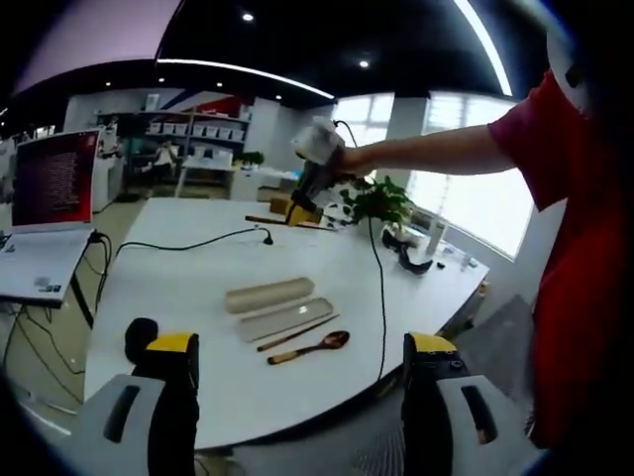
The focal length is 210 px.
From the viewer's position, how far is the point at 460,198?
204.5cm

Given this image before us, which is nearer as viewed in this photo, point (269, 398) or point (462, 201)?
point (269, 398)

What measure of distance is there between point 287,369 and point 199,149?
561.6 cm

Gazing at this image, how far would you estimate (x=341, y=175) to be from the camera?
14.36 inches

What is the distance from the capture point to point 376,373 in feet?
1.100

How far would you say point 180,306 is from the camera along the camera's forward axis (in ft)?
1.204

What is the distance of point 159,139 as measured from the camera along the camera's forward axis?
396.2 cm

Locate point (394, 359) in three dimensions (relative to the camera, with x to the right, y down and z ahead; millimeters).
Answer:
(183, 257, 374)

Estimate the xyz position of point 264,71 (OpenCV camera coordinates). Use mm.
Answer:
(-912, -3317, 3078)

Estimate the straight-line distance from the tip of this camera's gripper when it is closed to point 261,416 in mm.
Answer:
234

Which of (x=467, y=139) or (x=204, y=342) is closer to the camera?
(x=467, y=139)

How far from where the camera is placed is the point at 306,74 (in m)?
3.564

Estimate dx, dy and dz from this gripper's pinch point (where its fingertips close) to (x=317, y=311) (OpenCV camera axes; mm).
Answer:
(20, 120, 357)

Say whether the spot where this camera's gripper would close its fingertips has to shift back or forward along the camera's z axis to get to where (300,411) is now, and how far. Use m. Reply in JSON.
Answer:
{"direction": "forward", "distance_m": 0.117}

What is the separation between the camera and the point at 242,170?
2952mm

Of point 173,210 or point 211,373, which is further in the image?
point 173,210

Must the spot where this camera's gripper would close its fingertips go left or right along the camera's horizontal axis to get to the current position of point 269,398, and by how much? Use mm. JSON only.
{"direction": "left", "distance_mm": 59}

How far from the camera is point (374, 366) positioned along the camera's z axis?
352 mm

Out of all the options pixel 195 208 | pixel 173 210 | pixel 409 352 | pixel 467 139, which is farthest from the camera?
pixel 195 208

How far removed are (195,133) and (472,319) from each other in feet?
21.489

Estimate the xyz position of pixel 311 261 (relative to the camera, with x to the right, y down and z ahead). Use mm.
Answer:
(4, 73, 726)

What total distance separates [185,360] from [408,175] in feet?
10.041

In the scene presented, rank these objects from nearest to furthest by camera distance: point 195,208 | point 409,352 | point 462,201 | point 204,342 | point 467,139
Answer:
point 409,352, point 467,139, point 204,342, point 195,208, point 462,201

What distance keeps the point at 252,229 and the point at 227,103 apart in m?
5.619

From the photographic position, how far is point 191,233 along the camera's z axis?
26.82 inches

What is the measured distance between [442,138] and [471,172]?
0.076 m

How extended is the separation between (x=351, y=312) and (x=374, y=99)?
4.053m
